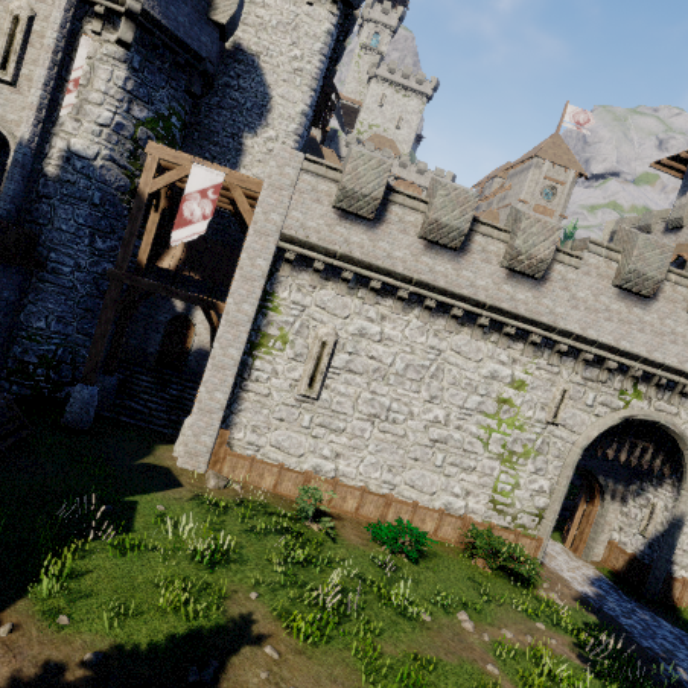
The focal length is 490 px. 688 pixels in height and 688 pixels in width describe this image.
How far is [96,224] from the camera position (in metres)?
17.1

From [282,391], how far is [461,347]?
6.45m

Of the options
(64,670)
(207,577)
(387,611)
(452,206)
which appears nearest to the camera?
(64,670)

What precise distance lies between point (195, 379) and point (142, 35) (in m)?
13.3

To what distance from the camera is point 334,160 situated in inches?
2347

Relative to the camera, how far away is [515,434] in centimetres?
1820

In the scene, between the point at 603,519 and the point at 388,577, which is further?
the point at 603,519

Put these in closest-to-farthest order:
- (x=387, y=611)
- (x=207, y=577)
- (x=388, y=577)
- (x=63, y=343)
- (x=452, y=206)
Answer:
(x=207, y=577)
(x=387, y=611)
(x=388, y=577)
(x=452, y=206)
(x=63, y=343)

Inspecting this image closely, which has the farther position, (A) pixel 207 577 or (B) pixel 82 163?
(B) pixel 82 163

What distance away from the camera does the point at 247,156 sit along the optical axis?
21.3 metres

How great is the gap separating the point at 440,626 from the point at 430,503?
6.02 meters

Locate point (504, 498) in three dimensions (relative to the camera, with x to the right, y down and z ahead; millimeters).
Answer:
(5718, 5622, 18327)

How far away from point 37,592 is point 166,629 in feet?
7.32

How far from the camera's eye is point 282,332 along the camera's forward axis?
16.2 metres

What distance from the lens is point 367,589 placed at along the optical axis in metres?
12.4

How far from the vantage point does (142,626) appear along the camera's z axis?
784cm

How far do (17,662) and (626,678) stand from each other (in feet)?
45.1

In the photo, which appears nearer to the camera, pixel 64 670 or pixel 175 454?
pixel 64 670

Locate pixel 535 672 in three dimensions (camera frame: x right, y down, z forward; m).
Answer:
(4.13, 7.21, 11.10)

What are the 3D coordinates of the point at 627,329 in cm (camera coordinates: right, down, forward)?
(974, -48, 1816)

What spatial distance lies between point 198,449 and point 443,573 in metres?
8.52

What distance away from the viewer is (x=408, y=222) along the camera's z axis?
16.3m

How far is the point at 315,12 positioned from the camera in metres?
21.5
